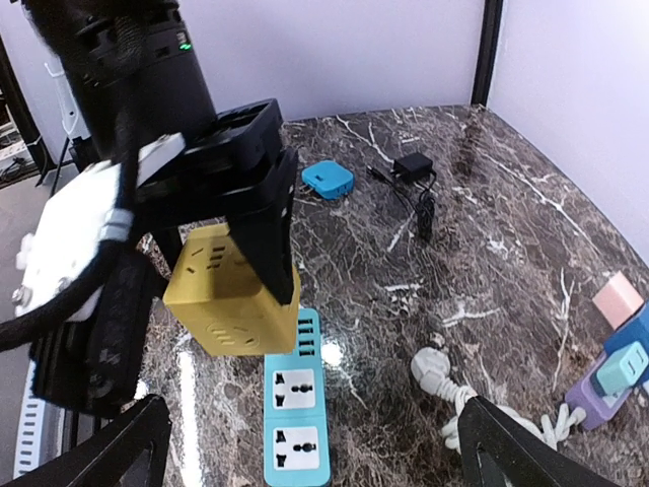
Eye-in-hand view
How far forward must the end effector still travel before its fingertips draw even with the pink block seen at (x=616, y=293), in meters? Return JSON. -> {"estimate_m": 0.140}
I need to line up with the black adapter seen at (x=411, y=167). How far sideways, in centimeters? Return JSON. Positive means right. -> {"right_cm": 13.5}
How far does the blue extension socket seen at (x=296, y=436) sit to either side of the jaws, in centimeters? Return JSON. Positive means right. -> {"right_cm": -1.4}
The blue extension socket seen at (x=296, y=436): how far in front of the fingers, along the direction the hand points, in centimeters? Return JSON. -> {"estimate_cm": 8.7}
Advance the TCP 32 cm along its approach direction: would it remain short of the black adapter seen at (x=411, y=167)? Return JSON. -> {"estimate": true}
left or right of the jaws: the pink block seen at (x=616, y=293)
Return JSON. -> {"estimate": "right"}
